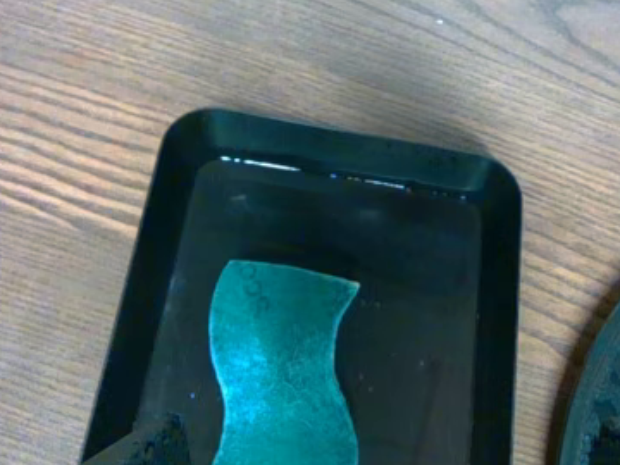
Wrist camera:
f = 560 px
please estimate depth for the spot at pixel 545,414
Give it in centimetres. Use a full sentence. The z-distance from the camera to the spot at pixel 545,414 is 28.8 cm.
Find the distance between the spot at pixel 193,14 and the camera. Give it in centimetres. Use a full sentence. From the lens, the spot at pixel 193,14 is about 36.6 cm away.
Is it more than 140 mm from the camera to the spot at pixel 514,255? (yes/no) yes
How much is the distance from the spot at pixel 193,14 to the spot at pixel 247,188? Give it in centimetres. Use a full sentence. The 3D distance between the spot at pixel 193,14 and the spot at pixel 247,188 comes to 12.4 cm.
